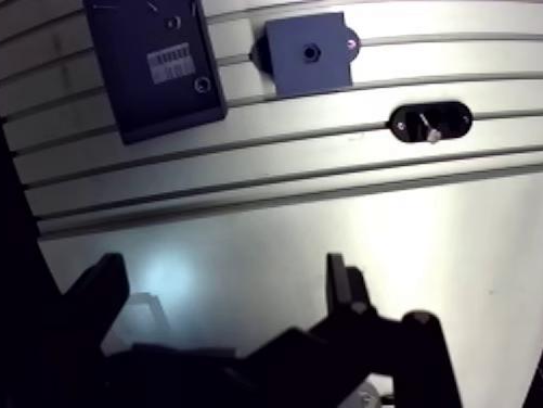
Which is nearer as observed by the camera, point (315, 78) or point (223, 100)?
point (315, 78)

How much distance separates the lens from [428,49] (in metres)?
0.427

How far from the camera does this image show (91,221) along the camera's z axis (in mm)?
534

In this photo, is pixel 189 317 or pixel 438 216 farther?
pixel 189 317

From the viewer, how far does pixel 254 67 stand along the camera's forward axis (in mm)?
445

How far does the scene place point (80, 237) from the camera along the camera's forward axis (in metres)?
0.528

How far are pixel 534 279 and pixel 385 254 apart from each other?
263 millimetres

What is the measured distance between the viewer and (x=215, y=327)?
589 mm

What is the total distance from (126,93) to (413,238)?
1.314 ft

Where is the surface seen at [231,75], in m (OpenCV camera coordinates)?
(-0.046, -0.144, 0.450)

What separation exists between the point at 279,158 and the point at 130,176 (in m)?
0.188

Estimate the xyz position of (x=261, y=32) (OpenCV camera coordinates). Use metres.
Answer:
(-0.012, -0.188, 0.428)

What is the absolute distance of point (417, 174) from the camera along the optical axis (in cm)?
49.5

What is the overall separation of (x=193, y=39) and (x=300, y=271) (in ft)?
1.048

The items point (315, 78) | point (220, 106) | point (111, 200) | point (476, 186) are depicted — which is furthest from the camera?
point (111, 200)

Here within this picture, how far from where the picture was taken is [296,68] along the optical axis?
0.378m

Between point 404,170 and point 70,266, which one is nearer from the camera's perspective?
point 404,170

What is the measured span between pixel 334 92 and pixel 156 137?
20.6 cm

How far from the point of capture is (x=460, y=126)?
43.7 cm

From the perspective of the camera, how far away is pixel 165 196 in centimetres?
51.9

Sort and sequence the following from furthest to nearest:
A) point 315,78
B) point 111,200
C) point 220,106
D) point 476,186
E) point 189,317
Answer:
1. point 189,317
2. point 111,200
3. point 476,186
4. point 220,106
5. point 315,78

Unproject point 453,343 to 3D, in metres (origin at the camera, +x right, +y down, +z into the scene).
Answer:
(0.293, 0.226, 0.600)

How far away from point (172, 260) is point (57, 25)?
13.37 inches
